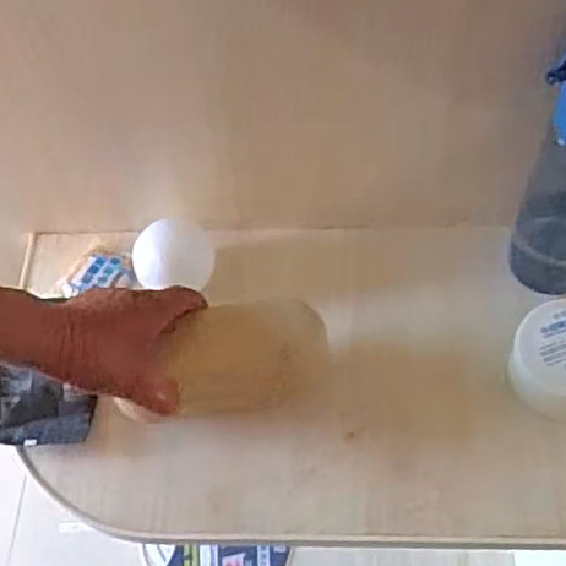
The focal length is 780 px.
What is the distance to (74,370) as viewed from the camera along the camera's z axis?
19.91 inches

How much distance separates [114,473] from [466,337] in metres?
0.30

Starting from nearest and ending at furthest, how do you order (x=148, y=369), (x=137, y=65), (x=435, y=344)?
(x=148, y=369)
(x=137, y=65)
(x=435, y=344)

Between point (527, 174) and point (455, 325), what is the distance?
133 mm

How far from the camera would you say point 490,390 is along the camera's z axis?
0.61 m

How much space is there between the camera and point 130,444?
23.71 inches

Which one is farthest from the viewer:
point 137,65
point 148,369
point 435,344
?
point 435,344

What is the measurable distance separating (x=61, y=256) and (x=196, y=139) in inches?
7.64

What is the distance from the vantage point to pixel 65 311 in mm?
517

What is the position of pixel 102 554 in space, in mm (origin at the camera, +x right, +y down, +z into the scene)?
(-252, 379, 1073)

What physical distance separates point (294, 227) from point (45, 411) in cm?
26.7

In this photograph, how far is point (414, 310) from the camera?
659 millimetres

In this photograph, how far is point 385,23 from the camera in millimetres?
525

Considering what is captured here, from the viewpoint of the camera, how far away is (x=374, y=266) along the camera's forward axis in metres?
0.69

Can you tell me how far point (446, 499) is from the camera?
56.1 centimetres

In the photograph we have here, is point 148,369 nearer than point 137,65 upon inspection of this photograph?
Yes

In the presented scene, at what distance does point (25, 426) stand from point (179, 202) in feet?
0.76

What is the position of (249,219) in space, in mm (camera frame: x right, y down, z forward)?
(-30, -56, 711)

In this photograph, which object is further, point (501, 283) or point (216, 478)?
point (501, 283)

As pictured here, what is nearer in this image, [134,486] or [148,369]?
[148,369]

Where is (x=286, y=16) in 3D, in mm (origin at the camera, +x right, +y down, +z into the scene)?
(2, -173, 523)

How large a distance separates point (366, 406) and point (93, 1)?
1.133 ft

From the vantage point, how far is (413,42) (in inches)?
21.24
